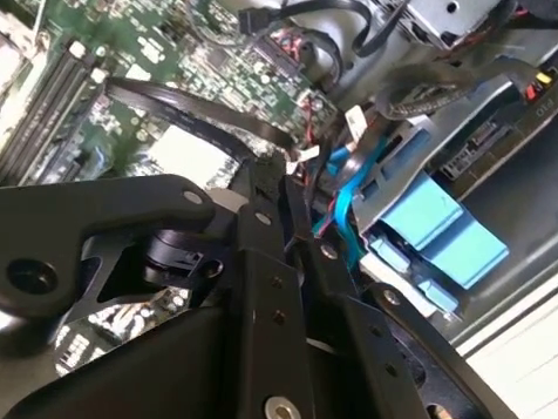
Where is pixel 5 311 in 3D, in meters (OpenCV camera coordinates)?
(-0.037, 0.014, 0.060)

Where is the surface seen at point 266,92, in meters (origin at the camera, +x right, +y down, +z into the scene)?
(-0.009, -0.081, 0.321)

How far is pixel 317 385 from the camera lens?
0.082 m

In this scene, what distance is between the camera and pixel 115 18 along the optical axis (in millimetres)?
306

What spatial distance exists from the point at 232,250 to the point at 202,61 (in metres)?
0.243

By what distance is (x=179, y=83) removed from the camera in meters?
0.320

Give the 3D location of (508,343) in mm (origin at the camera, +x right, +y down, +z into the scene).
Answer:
(196, 115, 406)

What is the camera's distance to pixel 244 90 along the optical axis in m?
0.321

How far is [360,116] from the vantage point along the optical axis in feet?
0.892

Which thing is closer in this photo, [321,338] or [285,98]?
[321,338]

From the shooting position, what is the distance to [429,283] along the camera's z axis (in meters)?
0.213

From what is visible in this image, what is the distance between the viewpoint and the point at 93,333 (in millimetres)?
398

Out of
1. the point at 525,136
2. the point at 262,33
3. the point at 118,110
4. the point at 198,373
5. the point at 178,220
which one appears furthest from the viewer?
the point at 118,110

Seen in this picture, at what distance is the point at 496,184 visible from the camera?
0.279 m

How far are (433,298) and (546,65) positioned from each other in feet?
0.347

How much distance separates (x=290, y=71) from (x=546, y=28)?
0.505 ft

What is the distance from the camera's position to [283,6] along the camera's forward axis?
0.940 feet

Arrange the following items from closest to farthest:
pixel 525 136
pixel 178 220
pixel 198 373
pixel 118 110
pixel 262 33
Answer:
pixel 198 373, pixel 178 220, pixel 525 136, pixel 262 33, pixel 118 110

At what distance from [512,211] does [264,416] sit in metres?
0.228

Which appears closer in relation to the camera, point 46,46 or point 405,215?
point 405,215

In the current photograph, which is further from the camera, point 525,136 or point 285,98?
point 285,98

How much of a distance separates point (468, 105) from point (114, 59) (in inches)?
9.14

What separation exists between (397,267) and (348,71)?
0.547 feet
